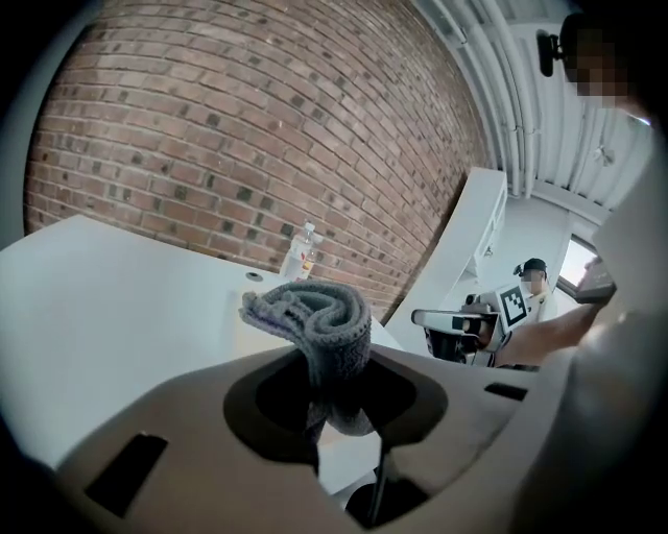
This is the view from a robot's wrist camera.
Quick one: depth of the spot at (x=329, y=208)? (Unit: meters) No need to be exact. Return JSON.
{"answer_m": 0.60}

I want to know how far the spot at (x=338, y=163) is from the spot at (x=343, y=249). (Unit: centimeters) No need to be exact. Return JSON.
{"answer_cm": 37}

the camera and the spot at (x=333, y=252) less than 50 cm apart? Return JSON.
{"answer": false}

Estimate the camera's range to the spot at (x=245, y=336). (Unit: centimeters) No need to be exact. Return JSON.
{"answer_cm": 28}

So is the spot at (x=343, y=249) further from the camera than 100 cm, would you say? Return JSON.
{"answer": false}

